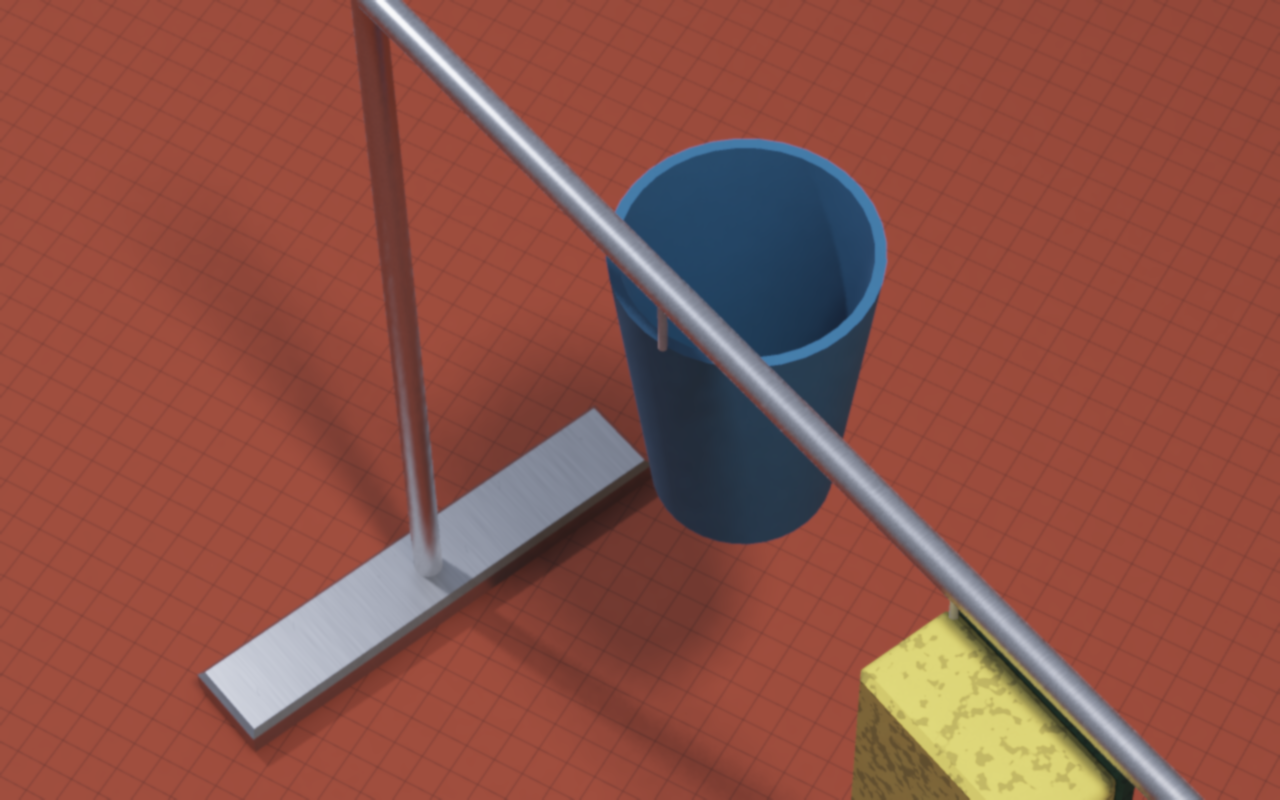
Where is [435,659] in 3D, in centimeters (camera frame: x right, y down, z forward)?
(-6.5, 8.2, 130.0)

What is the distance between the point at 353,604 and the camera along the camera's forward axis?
1298 millimetres

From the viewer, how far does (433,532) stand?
4.210 ft

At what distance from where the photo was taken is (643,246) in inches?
39.93

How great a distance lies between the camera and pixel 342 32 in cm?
144.1

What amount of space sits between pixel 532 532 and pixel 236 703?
11.1cm

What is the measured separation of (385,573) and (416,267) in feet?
0.42

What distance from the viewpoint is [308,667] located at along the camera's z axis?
128.5 cm

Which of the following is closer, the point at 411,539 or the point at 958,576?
the point at 958,576

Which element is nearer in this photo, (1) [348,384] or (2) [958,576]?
(2) [958,576]

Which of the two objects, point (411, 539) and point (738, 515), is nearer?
point (738, 515)

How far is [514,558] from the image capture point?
4.294ft

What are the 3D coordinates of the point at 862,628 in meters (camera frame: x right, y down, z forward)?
(0.071, 0.073, 1.305)

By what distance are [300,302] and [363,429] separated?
0.06 m

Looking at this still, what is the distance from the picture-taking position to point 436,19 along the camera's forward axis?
144.4 cm

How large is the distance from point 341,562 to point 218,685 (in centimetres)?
6.4

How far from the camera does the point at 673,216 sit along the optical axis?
108.0 centimetres
